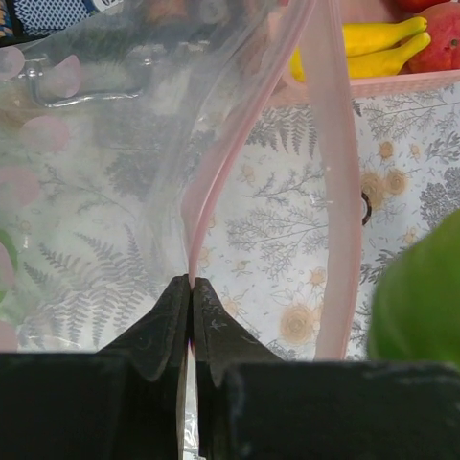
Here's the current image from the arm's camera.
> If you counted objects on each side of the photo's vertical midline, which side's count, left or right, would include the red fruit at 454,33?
Right.
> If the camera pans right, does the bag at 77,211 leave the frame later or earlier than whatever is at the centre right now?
Earlier.
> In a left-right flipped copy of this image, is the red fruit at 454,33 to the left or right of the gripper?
Left.
